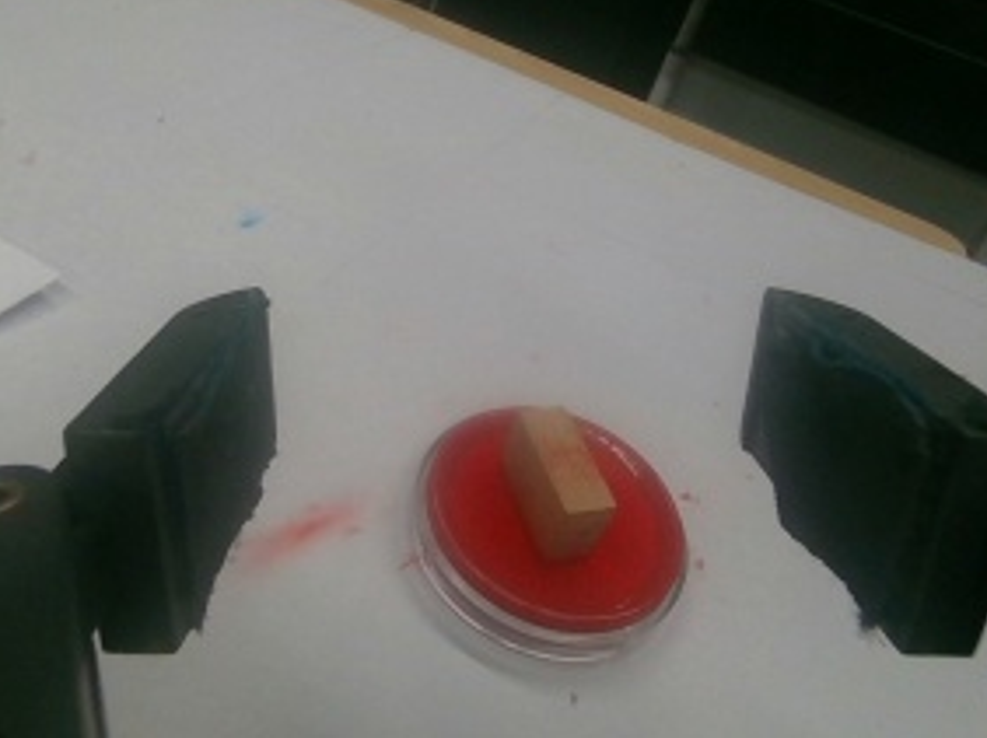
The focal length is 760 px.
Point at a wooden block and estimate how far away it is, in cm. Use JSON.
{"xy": [561, 480], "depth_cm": 19.5}
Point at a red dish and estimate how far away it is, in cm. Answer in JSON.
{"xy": [477, 554], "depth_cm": 19.8}
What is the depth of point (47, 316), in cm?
24.9
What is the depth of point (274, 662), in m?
0.181
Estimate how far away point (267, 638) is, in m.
0.185
